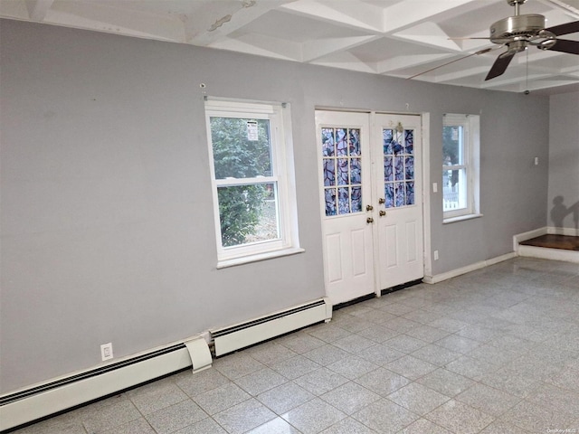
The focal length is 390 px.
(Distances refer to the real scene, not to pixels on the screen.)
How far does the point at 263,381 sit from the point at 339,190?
2054 mm

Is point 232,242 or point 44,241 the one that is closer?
point 44,241

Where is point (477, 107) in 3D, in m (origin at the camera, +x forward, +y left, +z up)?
(5.18, -2.49, 1.46)

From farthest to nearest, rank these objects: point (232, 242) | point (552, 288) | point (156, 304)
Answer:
point (552, 288) > point (232, 242) > point (156, 304)

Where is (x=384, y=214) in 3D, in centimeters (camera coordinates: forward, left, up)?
(435, -105, 3)

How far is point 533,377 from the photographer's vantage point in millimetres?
2592

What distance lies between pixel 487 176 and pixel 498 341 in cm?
296

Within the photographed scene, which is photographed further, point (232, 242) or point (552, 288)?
point (552, 288)

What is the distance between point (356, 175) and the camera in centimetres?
417

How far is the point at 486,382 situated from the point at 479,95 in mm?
3988

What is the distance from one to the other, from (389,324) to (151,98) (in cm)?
278

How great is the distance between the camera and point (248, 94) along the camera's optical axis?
3.20m

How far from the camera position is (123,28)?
2.59m

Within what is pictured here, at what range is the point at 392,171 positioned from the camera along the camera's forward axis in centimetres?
445

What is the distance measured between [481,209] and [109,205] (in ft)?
15.6

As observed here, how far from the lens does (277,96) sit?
339 cm

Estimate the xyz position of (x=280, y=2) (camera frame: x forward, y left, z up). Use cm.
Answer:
(222, 5, 122)

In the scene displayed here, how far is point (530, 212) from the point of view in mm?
6234

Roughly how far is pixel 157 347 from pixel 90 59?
2.02 m

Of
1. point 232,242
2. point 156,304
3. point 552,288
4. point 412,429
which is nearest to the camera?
point 412,429

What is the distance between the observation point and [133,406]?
249 cm

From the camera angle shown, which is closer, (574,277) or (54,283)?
(54,283)

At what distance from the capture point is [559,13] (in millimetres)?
2961
